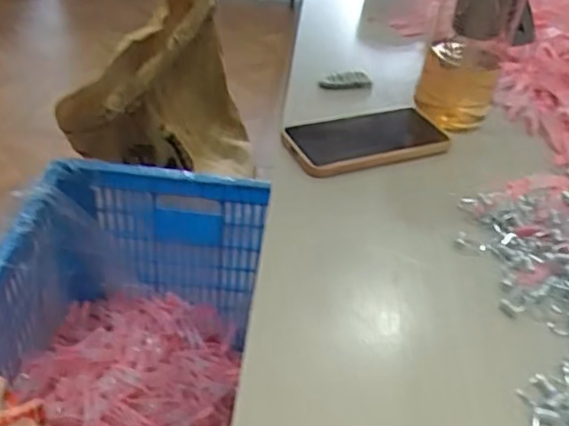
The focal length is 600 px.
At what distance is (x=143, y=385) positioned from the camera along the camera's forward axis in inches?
38.02

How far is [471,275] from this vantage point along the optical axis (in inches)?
17.56

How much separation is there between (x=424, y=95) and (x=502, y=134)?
0.097 meters

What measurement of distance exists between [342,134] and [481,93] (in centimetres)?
16.6

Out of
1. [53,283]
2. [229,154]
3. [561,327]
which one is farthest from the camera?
[229,154]

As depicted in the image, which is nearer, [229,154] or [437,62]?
[437,62]

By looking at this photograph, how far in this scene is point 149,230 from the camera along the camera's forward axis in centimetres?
115.1

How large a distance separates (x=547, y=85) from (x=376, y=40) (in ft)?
0.827

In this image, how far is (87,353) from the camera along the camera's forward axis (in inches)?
40.10

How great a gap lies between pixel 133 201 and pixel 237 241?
0.203 metres

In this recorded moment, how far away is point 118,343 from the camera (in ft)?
3.432

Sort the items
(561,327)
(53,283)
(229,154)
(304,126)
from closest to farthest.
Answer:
(561,327) → (304,126) → (53,283) → (229,154)

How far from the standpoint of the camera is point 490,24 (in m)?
0.561

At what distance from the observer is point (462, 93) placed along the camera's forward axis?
621 millimetres

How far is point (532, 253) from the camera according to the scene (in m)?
0.461

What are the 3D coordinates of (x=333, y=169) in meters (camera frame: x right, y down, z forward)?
(0.043, -0.039, 0.528)

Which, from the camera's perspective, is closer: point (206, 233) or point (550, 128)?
point (550, 128)

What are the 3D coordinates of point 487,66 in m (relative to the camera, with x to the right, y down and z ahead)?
(0.211, -0.153, 0.607)

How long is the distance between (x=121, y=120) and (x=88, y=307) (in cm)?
42.5

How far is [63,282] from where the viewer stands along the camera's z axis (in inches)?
42.68

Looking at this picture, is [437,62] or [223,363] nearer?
[437,62]

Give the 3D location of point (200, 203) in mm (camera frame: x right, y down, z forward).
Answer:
(-150, -18, 1099)

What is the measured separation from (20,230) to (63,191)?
12.3 cm
